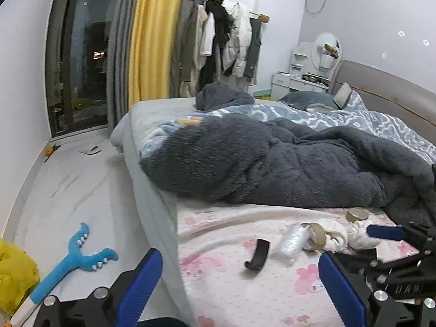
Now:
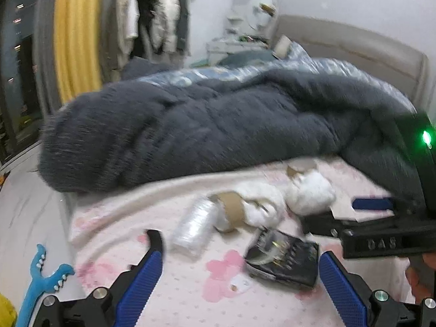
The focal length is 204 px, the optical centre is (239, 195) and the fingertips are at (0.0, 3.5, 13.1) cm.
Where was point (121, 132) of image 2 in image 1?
[243, 160]
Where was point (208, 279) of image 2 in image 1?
[298, 279]
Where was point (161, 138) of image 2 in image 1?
[267, 172]
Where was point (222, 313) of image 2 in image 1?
[306, 302]
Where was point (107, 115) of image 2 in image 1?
[235, 144]
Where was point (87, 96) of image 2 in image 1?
[216, 120]
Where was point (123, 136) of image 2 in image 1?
[243, 164]
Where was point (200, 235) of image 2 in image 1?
[296, 250]
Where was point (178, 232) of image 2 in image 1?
[283, 245]
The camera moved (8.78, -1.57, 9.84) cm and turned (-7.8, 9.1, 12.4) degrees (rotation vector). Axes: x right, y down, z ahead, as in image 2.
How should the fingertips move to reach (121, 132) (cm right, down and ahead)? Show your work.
In image 1: (243, 160)
Lens distortion: too large to triangulate
Estimated depth ≈ 22.1 cm
Right of the camera ≈ -15.1 cm
Down from the camera ≈ -8.0 cm
Offset = (right, down, depth) - fingertips = (-15.1, -8.0, 22.1) - (0.0, 3.5, 13.1) = (-15.1, -11.5, 9.0) cm
If I closed now, would that point be between the fingertips? no
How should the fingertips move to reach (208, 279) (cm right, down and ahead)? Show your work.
In image 1: (298, 279)
Lens distortion: too large to triangulate
Estimated depth ≈ 18.2 cm
Right of the camera ≈ -2.9 cm
Down from the camera ≈ 8.0 cm
Offset = (right, down, depth) - fingertips = (-2.9, 8.0, 18.2) - (0.0, 3.5, 13.1) = (-2.9, 4.5, 5.1) cm
If I closed now, would that point be between the fingertips? no
